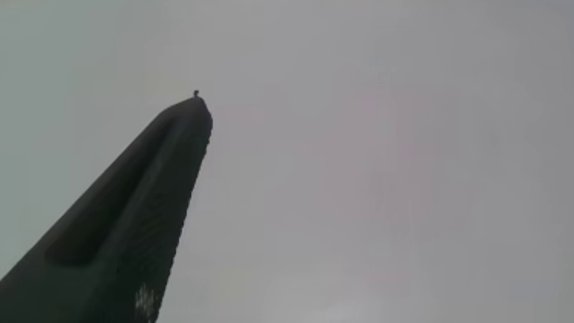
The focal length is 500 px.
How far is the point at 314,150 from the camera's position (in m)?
0.31

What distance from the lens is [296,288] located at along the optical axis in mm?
248

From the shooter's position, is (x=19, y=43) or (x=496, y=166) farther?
(x=19, y=43)

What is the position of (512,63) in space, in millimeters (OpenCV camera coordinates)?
(173, -75, 360)

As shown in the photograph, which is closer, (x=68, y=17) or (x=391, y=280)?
(x=391, y=280)

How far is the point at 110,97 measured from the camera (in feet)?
1.19

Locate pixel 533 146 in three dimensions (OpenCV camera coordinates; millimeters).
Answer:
(158, -10, 300)

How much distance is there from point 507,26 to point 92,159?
1.080 ft

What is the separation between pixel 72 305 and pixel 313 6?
0.39 m

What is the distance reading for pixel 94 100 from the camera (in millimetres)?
360

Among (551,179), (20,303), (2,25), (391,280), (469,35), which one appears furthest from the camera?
(2,25)

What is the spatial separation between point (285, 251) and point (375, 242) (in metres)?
0.05

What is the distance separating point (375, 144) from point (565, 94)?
0.489ft

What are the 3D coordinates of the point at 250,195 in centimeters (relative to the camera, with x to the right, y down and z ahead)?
(-2.0, 1.9, 29.1)

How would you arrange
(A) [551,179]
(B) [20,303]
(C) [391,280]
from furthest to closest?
1. (A) [551,179]
2. (C) [391,280]
3. (B) [20,303]

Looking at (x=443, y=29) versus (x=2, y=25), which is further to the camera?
(x=2, y=25)

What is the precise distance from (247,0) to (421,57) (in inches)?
6.54

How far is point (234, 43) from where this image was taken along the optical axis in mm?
397

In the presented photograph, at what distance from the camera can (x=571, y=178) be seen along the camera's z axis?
28.0 cm

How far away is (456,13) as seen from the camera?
41.1cm

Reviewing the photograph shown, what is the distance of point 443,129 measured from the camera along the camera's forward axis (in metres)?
0.32

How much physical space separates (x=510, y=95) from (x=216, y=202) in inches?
8.41

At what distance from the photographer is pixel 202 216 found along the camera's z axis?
0.928ft
